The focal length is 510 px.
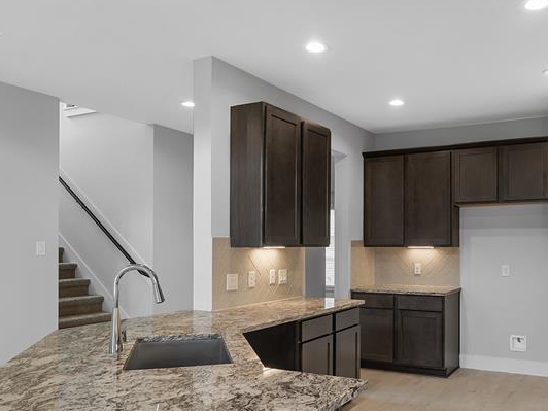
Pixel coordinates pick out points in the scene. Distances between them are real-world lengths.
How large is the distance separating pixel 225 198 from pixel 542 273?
3414 mm

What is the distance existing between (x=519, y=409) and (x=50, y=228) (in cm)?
443

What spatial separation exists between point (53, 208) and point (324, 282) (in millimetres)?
3399

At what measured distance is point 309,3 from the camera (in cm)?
296

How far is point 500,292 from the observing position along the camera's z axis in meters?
5.17

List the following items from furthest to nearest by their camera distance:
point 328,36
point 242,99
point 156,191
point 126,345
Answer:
point 156,191
point 242,99
point 328,36
point 126,345

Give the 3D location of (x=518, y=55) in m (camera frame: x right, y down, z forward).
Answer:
(1.73, -1.06, 3.46)

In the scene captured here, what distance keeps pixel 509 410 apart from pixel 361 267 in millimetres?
2358

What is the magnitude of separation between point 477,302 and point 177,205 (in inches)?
151

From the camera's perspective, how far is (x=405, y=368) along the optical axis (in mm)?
5147

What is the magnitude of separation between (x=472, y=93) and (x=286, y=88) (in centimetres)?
163

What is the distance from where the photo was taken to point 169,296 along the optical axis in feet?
21.1

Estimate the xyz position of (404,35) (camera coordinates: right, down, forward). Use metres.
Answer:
(0.85, -1.08, 3.28)

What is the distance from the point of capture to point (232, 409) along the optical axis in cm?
135

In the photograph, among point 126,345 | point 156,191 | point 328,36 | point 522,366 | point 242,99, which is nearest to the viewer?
point 126,345

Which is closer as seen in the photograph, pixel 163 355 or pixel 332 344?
pixel 163 355

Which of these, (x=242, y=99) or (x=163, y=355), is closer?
(x=163, y=355)

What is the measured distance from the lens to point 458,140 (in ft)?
18.1

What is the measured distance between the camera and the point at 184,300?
660 centimetres

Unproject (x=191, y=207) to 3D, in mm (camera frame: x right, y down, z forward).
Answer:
(-1033, 55, 6927)

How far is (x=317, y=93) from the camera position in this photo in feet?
15.1

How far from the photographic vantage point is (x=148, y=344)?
253 centimetres

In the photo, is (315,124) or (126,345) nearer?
(126,345)
